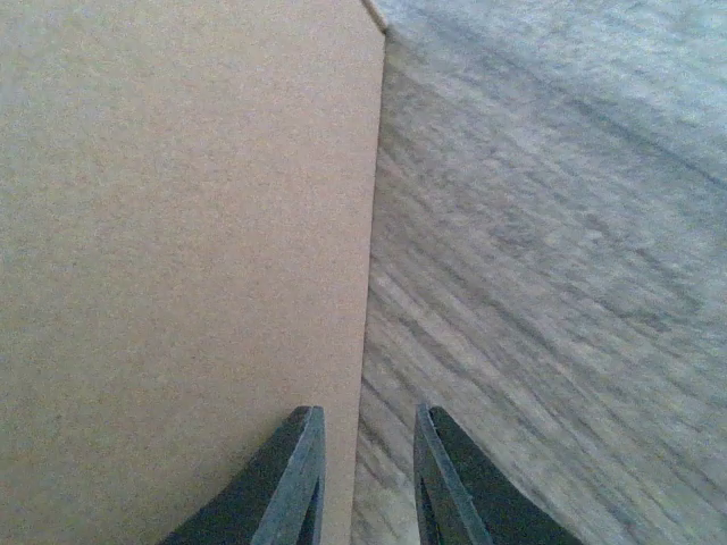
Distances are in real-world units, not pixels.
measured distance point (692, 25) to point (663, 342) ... 6.9 cm
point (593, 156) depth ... 10.3 cm
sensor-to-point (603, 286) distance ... 9.7 cm
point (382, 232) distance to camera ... 13.1 cm
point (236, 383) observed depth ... 7.9 cm
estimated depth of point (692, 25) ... 9.6 cm
